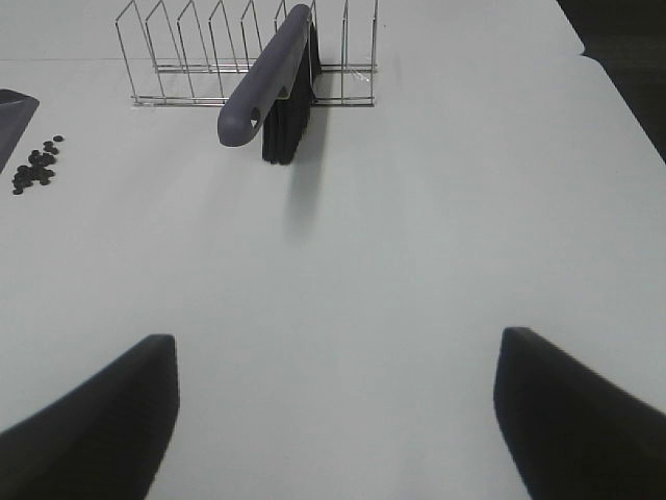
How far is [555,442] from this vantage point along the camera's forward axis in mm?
95

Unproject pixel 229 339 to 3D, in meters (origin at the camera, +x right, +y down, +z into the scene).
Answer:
(-0.084, 0.086, 0.420)

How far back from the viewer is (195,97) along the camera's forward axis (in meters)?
0.667

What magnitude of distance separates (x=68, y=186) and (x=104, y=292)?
0.161m

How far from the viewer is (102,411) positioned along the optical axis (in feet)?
0.278

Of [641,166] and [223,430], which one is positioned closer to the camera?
[223,430]

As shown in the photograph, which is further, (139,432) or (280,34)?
(280,34)

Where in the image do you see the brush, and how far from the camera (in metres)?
(273,73), 0.460 metres

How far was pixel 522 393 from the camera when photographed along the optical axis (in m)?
0.106

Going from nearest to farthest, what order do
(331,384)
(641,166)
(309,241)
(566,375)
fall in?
1. (566,375)
2. (331,384)
3. (309,241)
4. (641,166)

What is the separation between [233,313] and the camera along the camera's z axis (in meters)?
0.437

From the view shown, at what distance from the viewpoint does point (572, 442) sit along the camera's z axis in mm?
88

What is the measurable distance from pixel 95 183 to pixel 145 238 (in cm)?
10.8

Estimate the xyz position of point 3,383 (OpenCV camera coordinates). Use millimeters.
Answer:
(-250, 115, 399)

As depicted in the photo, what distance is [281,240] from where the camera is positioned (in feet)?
1.618

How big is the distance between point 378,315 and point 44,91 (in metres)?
0.547

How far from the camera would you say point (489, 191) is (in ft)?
1.740

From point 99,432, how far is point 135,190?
0.501 metres
